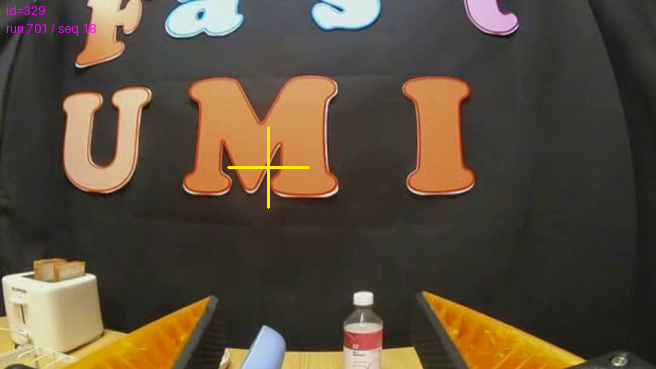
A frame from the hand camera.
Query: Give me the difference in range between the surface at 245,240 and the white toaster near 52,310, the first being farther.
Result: About 31.2 cm
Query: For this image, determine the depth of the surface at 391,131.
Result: About 84.9 cm
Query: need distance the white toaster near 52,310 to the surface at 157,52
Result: About 74.6 cm
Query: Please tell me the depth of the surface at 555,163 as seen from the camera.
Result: About 80.7 cm
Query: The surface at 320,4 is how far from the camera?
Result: About 90.6 cm
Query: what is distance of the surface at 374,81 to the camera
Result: About 86.6 cm
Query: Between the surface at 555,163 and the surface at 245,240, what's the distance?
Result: About 72.0 cm
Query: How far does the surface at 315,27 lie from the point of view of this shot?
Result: About 89.4 cm
